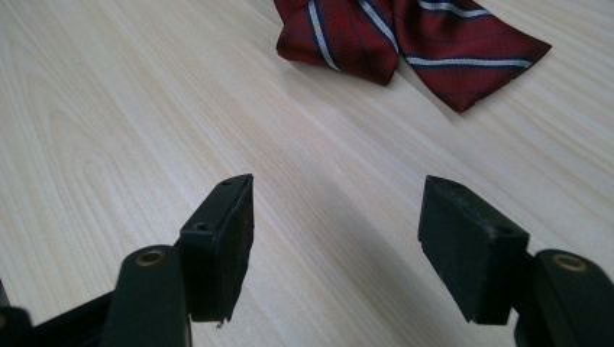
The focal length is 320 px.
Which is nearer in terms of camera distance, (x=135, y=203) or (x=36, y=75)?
(x=135, y=203)

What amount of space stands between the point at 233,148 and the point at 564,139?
0.169 meters

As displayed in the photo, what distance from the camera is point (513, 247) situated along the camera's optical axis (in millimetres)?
67

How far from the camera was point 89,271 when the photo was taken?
0.168m

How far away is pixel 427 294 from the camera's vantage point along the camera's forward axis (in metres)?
0.140

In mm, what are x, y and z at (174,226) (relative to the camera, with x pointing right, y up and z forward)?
(-71, -29, 169)

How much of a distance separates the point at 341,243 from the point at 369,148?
0.052 metres

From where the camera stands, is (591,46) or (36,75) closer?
(591,46)

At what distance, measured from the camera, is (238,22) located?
0.208 meters

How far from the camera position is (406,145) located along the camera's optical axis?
16.4cm

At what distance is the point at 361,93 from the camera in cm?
17.7

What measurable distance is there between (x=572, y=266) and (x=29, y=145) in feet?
0.898

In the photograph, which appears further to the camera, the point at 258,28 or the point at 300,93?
the point at 258,28

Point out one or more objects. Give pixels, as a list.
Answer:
- red striped bow tie (413, 36)

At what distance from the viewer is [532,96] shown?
6.37 inches

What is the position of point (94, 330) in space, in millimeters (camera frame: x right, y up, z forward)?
(-42, -31, 61)

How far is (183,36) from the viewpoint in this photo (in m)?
0.211

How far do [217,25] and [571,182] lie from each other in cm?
22.0
